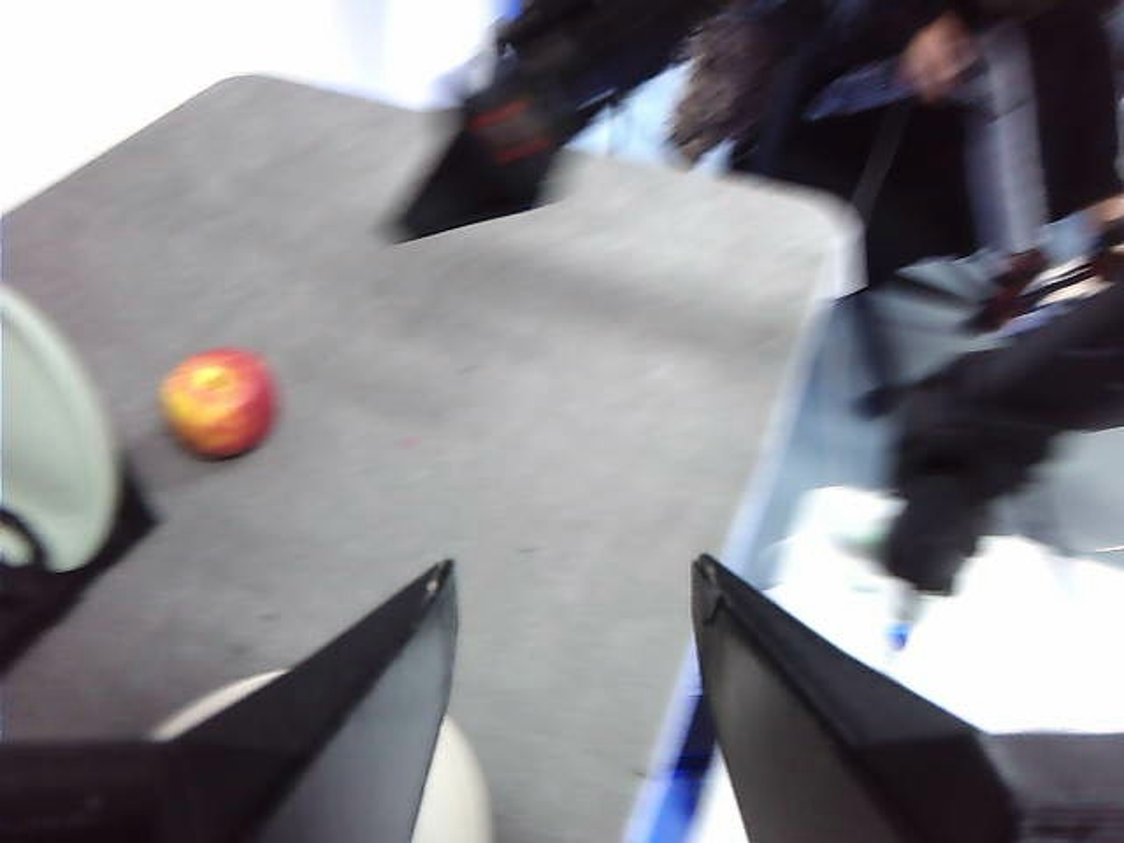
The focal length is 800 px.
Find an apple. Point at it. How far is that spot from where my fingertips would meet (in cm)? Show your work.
Where the fingertips would meet: at (574, 583), depth: about 13.3 cm
Apple: at (222, 401), depth: about 54.4 cm
Ahead = object depth - fingertip depth = 54.4 - 13.3 = 41.1 cm
Right of the fingertips: about -24.0 cm
Down from the fingertips: about -4.1 cm
Distance = sqrt(ahead^2 + right^2 + down^2) = sqrt(41.1^2 + (-24.0)^2 + (-4.1)^2) = 47.8 cm
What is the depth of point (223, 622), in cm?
49.7
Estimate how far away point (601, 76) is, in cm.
36.0
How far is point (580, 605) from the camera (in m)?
0.511
